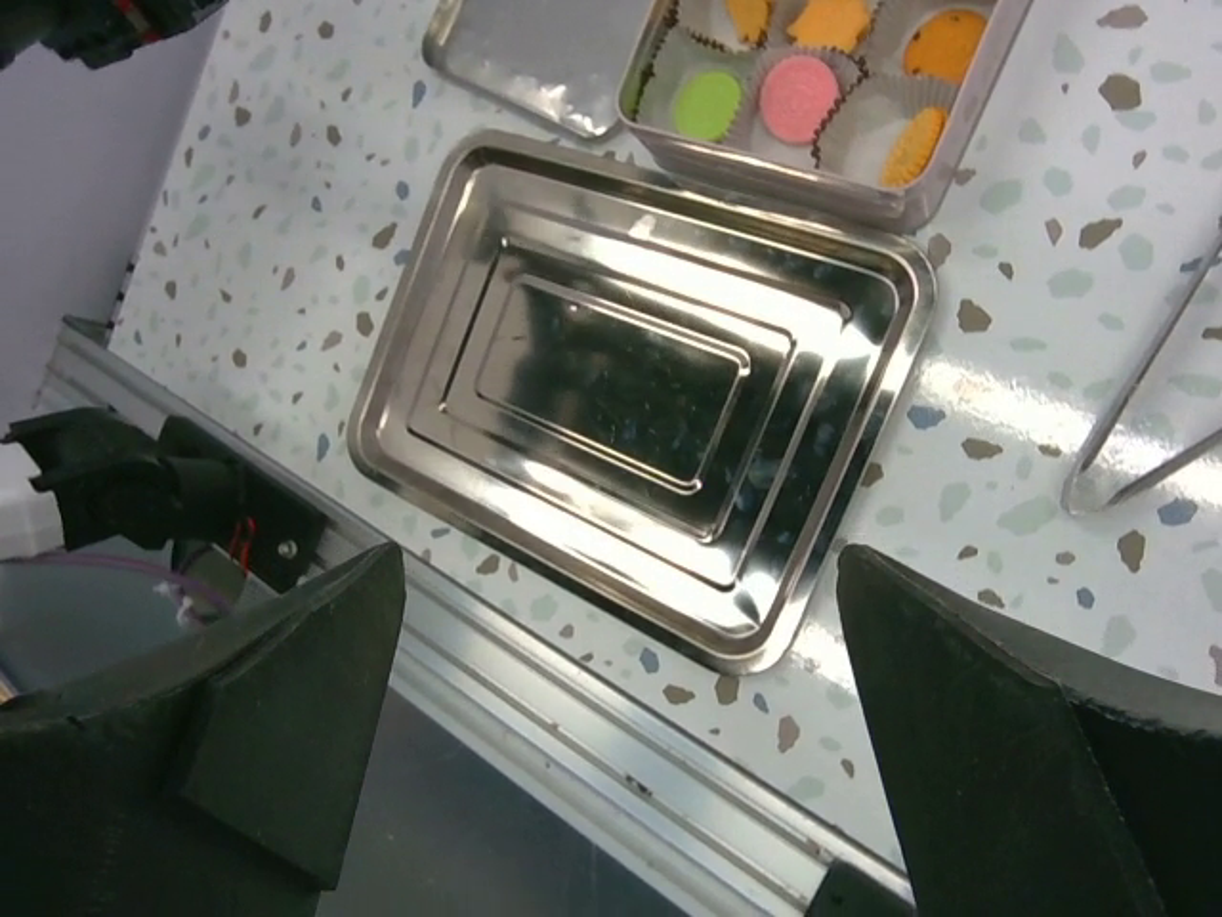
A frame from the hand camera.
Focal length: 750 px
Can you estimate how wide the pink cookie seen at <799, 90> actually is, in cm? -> 4.0 centimeters
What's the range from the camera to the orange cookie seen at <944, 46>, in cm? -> 38.7 centimeters
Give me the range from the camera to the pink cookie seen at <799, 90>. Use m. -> 0.408 meters
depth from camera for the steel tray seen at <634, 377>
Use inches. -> 18.4 inches
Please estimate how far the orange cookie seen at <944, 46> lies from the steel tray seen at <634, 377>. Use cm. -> 24.2 centimeters
